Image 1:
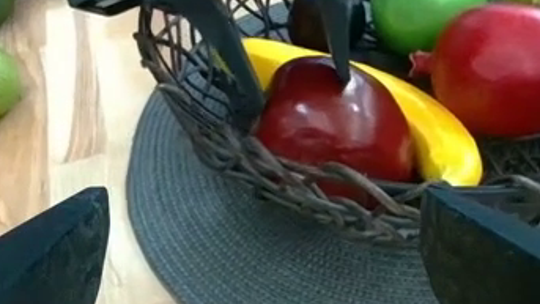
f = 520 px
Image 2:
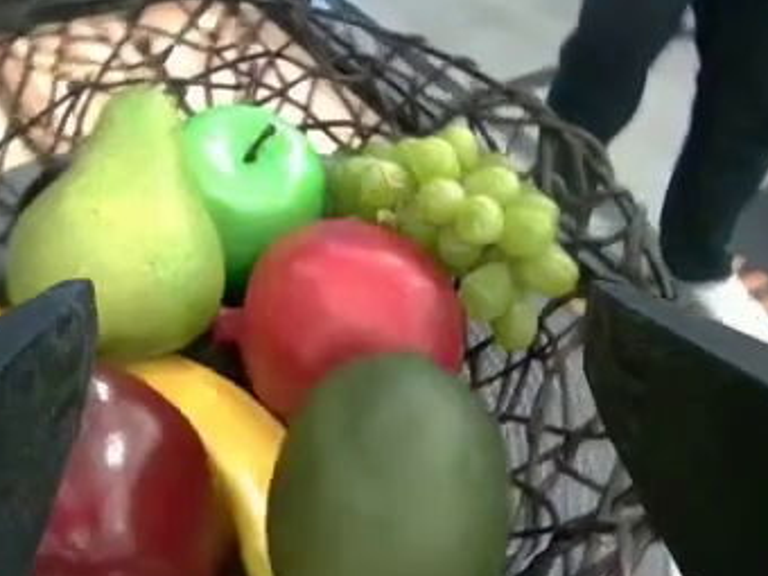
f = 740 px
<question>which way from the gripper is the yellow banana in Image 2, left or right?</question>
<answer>Left</answer>
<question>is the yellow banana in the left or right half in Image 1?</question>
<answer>Right</answer>
